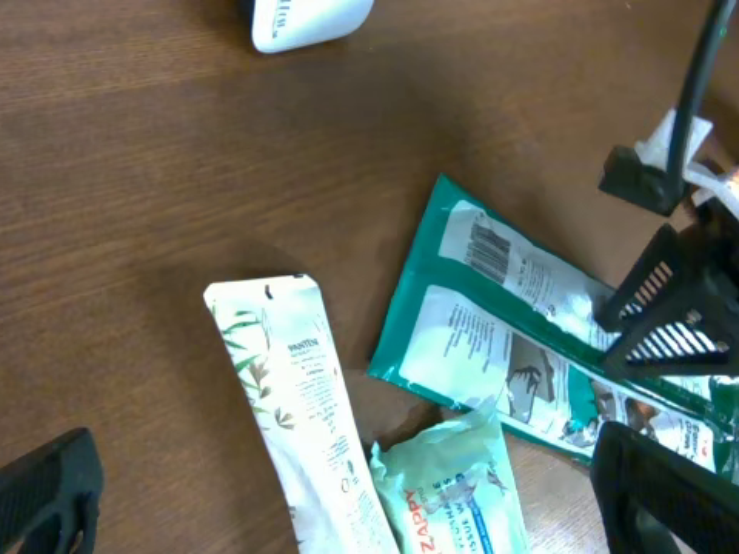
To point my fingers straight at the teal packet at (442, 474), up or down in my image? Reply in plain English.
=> Going by the hand-eye camera, the hand must shift toward the teal packet at (442, 474) down.
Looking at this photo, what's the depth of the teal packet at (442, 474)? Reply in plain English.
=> In this image, the depth of the teal packet at (442, 474) is roughly 25.2 centimetres.
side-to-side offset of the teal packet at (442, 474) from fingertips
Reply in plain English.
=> The left/right displacement of the teal packet at (442, 474) relative to the tool tip is 4.7 centimetres to the right.
